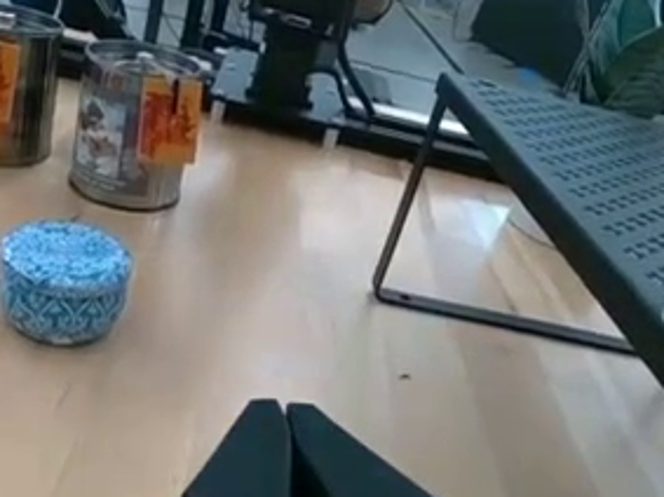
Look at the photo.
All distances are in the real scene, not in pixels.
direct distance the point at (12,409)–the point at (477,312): 29.7 centimetres
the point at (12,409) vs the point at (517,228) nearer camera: the point at (12,409)
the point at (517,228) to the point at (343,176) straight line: 14.8 centimetres
